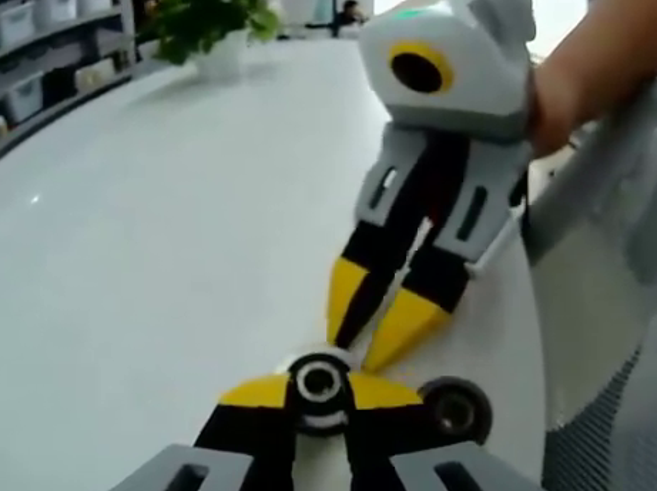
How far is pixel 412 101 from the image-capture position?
0.412 feet

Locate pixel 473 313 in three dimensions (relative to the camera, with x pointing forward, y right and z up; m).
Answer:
(0.172, 0.091, -0.043)

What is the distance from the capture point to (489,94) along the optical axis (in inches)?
3.85

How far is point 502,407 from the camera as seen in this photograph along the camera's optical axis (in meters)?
0.126

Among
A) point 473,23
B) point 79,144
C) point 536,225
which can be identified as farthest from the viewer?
point 79,144

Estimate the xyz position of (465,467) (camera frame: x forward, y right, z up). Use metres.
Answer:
(0.049, 0.031, -0.050)

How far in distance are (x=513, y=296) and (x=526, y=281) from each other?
22 millimetres

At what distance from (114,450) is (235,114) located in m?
0.462

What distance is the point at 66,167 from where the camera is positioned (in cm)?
34.0

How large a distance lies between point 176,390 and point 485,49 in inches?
8.24

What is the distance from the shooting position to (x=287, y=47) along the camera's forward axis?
1136mm

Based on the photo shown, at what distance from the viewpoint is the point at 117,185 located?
284mm

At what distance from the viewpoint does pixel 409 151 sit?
152 mm

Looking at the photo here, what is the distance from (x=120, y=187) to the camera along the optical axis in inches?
11.05

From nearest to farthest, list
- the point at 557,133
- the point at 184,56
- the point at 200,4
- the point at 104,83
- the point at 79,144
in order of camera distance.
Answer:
the point at 557,133 < the point at 79,144 < the point at 200,4 < the point at 184,56 < the point at 104,83

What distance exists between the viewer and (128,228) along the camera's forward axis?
228 mm

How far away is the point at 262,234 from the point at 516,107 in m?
0.185

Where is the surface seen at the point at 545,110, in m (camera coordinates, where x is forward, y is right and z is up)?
(0.135, 0.132, 0.080)

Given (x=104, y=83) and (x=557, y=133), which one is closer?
(x=557, y=133)

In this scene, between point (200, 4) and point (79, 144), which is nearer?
point (79, 144)

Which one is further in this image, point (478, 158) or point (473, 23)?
point (478, 158)

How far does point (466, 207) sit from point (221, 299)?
0.147m

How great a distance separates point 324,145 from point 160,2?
2.051ft
